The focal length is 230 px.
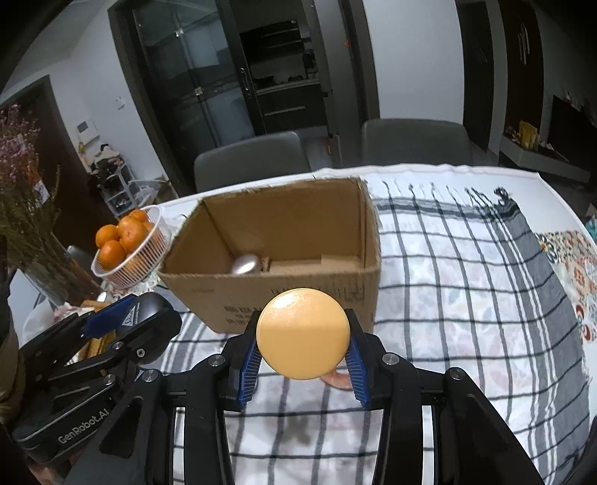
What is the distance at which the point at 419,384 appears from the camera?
62mm

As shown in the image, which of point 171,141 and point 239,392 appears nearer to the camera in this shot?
point 239,392

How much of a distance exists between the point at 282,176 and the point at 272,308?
0.573m

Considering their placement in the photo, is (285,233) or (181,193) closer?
(285,233)

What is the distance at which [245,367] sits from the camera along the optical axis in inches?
2.88

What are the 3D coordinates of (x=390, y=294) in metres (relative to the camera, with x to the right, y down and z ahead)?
(0.128, 0.055, 0.313)

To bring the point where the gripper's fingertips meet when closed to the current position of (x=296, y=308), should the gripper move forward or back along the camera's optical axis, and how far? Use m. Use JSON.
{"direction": "back", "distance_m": 0.036}

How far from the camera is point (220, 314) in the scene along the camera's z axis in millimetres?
259

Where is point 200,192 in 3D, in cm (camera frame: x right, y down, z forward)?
(-32.8, -21.0, 67.5)

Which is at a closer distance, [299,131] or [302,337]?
[302,337]

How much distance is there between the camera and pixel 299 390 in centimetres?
24.9

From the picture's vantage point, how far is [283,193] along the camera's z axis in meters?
0.289

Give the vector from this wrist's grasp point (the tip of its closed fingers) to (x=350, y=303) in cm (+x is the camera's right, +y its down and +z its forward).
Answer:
(4.3, 0.6, 7.5)

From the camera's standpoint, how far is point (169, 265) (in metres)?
0.237

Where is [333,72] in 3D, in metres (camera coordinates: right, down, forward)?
(0.204, -1.180, 1.112)

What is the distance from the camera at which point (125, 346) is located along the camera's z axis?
8.4cm

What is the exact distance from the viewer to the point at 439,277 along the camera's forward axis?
31.2 cm

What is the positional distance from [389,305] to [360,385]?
25.1cm

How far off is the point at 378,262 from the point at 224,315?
0.187m

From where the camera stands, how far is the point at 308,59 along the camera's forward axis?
2401mm

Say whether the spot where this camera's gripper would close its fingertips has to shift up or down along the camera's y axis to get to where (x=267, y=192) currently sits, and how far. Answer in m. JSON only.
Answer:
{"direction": "up", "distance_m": 0.121}

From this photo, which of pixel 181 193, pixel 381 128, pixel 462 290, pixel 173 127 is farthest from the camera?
pixel 181 193

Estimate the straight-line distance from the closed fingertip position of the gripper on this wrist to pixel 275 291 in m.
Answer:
0.075

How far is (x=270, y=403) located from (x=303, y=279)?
179 mm

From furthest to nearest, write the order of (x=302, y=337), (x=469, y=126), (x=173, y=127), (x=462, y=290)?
(x=469, y=126) > (x=173, y=127) > (x=462, y=290) > (x=302, y=337)

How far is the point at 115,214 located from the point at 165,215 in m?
1.401
